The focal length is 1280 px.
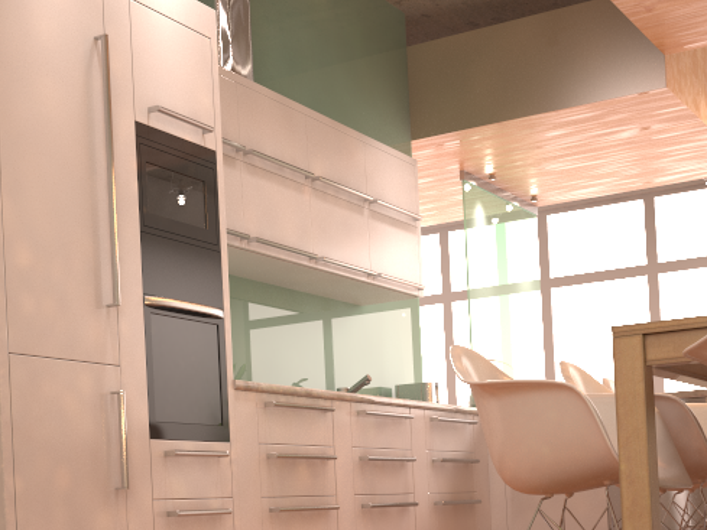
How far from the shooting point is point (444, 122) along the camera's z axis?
7.89m

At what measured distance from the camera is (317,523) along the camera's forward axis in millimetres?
5091

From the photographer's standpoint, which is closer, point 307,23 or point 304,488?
point 304,488

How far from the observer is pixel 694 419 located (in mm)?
3762

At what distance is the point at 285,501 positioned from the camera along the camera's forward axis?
16.1 ft

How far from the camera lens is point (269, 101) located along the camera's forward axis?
19.2 feet

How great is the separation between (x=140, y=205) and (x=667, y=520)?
318 cm

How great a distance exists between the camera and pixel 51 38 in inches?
163

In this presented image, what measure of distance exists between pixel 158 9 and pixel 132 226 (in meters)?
0.82

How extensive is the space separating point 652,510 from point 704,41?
4.55 metres

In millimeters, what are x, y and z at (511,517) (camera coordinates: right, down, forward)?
(823, 1308, 6547)

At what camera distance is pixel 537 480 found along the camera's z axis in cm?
338

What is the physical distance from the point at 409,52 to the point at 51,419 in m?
4.74

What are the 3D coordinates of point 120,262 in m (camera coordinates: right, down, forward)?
(-0.77, -0.01, 4.26)

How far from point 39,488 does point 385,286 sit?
3101mm

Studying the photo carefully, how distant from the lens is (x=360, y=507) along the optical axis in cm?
542

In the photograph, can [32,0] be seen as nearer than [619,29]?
Yes

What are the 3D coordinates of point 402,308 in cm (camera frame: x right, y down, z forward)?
(29, 26, 759)

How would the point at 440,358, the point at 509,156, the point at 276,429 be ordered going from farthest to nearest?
1. the point at 440,358
2. the point at 509,156
3. the point at 276,429

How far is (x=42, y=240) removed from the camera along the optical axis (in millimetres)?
3954

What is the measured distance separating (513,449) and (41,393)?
1446mm

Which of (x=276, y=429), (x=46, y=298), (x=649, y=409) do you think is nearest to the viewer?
(x=649, y=409)
